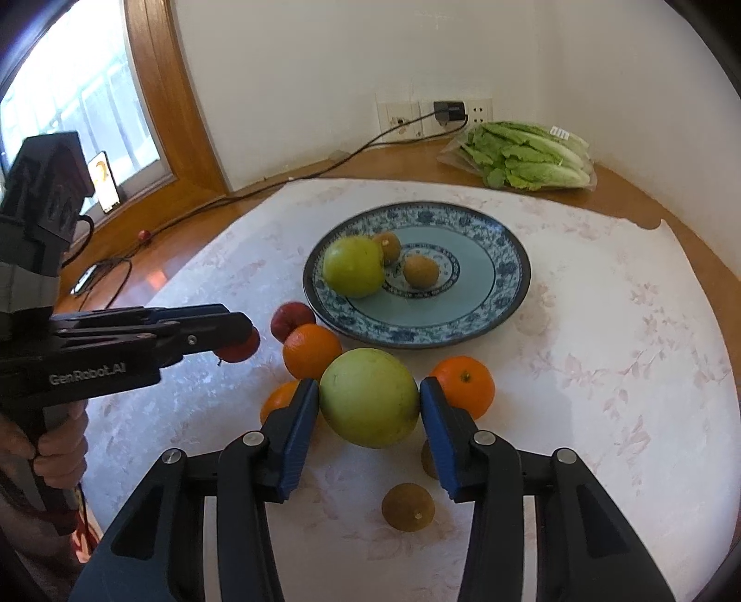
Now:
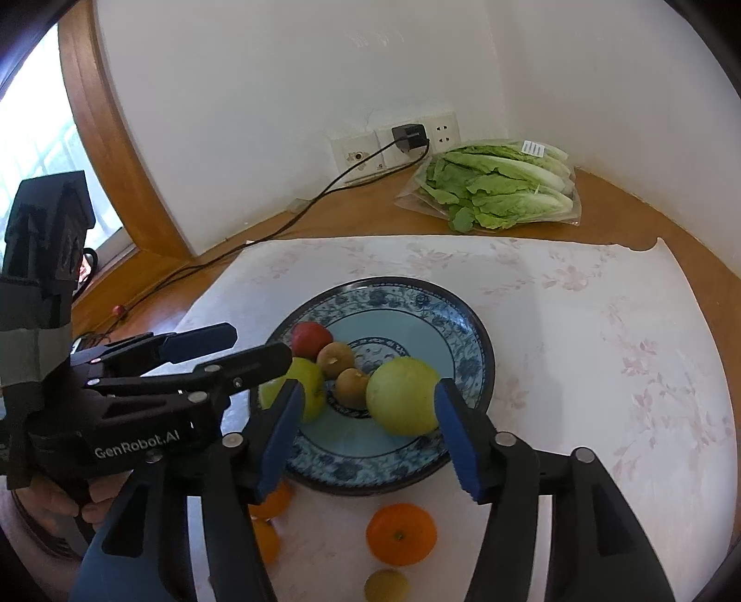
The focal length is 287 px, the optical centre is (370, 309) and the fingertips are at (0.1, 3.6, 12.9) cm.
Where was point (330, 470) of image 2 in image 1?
[386, 335]
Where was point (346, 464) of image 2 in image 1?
[401, 331]
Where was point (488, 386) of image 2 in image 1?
[525, 280]
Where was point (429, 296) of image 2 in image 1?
[471, 218]
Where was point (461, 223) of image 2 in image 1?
[494, 180]
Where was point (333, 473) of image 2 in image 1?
[390, 337]
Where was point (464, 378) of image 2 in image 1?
[503, 274]
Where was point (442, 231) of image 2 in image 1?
[477, 185]
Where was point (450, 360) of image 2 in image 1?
[490, 264]
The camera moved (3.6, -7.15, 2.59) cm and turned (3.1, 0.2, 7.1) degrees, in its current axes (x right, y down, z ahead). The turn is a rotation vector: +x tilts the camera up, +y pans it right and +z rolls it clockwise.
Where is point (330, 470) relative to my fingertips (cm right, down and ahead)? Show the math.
In image 1: (386, 335)
Lens distortion: too large to triangulate
Depth by eye ~ 15.0 cm
Right of the camera ~ -2.4 cm
Down from the camera ~ 9.6 cm
From the fingertips = (right, down, depth) - fingertips = (-2.4, 9.6, 15.0) - (0.1, 3.6, 12.9) = (-2.5, 6.0, 2.1) cm
Would the fingertips close on that exact spot? no
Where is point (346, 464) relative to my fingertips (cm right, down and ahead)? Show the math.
In image 1: (401, 331)
Lens distortion: too large to triangulate
Depth by eye ~ 15.4 cm
Right of the camera ~ -1.5 cm
Down from the camera ~ 9.3 cm
From the fingertips = (right, down, depth) - fingertips = (-1.5, 9.3, 15.4) - (0.1, 3.6, 12.9) = (-1.6, 5.7, 2.5) cm
Would the fingertips close on that exact spot? no
